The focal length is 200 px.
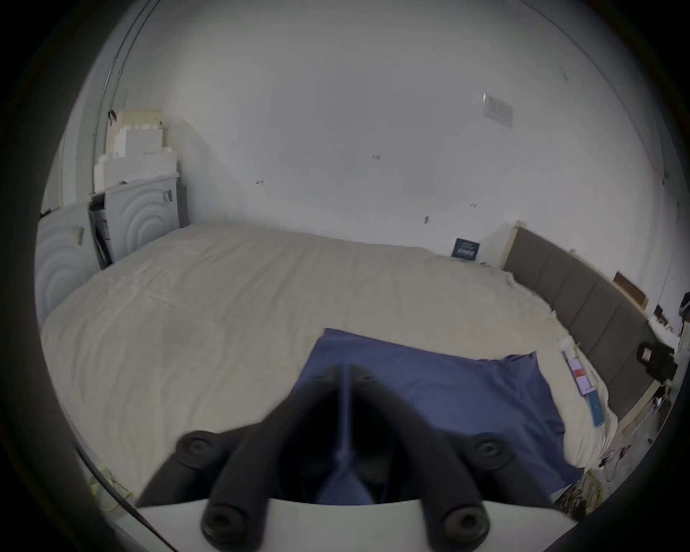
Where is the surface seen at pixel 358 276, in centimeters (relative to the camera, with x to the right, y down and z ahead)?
(4.4, 0.0, 70.5)

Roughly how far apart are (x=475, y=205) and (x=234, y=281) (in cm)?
123.9

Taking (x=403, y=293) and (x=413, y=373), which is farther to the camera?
(x=403, y=293)

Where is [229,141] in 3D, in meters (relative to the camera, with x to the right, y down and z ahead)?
(-0.699, -0.811, 0.915)

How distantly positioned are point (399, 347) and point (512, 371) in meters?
0.321

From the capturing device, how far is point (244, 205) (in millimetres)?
1100

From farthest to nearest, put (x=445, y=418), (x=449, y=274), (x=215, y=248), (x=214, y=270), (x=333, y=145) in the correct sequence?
(x=333, y=145) → (x=449, y=274) → (x=215, y=248) → (x=214, y=270) → (x=445, y=418)

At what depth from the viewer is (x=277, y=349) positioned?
384mm

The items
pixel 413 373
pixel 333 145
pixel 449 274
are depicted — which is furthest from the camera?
pixel 333 145

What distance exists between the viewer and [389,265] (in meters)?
0.829

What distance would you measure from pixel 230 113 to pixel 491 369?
165.4 cm

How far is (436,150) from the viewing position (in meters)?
0.872

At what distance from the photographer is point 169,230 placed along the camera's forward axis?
3.128 ft

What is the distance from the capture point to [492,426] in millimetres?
256

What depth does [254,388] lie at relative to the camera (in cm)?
29.9

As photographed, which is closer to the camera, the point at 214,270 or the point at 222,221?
the point at 214,270

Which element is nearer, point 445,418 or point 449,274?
point 445,418

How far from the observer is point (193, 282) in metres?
0.518

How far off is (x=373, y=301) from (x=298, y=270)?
0.282 metres

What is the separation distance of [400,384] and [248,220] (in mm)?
1203

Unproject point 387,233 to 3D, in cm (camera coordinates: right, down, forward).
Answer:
(23.8, -24.4, 111.2)

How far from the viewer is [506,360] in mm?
400

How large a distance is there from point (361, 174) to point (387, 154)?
17.4cm
